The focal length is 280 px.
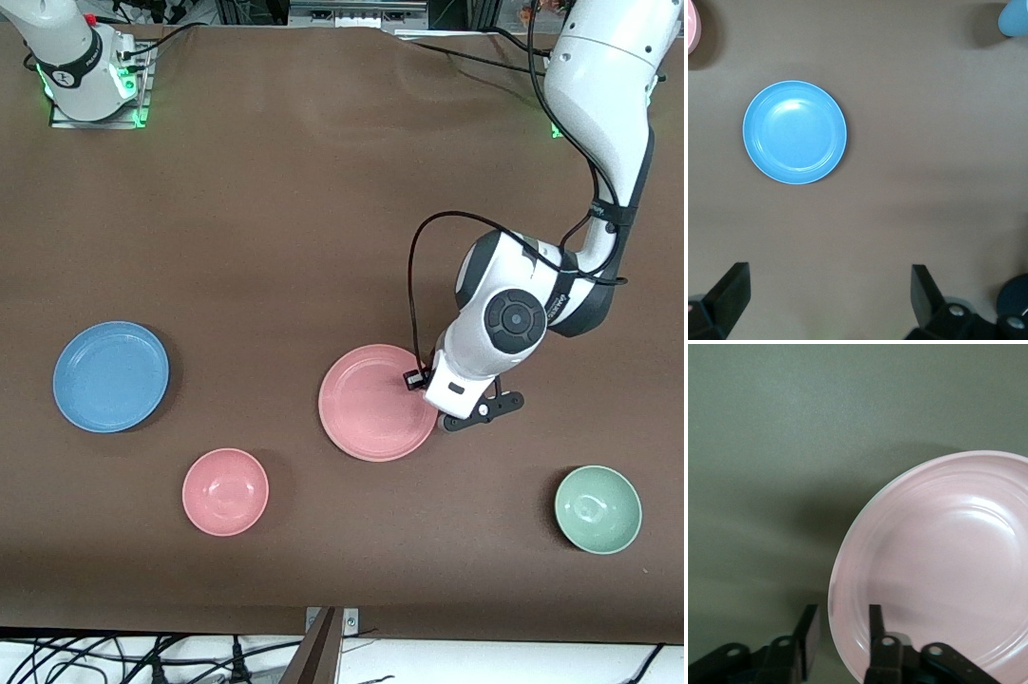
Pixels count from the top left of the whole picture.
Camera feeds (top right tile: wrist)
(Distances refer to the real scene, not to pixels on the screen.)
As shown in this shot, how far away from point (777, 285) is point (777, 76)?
0.46 metres

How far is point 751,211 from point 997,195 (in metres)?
0.53

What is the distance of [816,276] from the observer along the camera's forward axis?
615mm

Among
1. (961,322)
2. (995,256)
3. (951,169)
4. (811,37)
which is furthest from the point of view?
(995,256)

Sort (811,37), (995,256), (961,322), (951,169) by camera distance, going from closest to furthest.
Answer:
(961,322), (811,37), (951,169), (995,256)

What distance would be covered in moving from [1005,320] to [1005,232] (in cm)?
58.6

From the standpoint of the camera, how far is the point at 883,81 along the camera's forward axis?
0.53m

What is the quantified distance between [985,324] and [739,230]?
1.884 feet

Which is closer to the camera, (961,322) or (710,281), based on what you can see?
(961,322)

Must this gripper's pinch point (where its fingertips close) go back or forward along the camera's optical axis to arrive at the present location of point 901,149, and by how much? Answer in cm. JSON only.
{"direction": "forward", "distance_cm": 39.8}

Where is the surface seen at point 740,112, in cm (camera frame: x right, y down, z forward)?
(-23.1, -11.4, 53.3)

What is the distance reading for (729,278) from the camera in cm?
12.8

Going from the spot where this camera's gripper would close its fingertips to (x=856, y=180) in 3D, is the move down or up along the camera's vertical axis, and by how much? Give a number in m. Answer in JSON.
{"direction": "up", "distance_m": 0.039}

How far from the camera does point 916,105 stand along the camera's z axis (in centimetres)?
54.4

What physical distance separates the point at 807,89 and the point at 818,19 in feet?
0.42

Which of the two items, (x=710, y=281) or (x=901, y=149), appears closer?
(x=901, y=149)

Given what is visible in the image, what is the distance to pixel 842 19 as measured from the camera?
1.658ft

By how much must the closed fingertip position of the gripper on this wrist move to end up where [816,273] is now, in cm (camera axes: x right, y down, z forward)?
(-7.9, 17.4, 45.1)

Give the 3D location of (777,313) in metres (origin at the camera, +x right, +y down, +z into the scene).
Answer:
(-0.189, 0.337, 0.633)

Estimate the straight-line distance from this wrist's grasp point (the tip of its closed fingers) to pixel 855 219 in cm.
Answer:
42.9

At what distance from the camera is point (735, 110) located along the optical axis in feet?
1.75

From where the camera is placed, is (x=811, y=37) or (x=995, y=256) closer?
(x=811, y=37)

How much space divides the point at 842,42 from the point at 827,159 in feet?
0.73

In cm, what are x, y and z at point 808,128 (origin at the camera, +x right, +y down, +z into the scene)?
(-9.7, -8.3, 53.8)

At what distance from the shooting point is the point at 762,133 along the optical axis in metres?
0.53

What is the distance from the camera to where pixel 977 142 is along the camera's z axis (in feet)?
1.85

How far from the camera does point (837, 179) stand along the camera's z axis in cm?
56.9
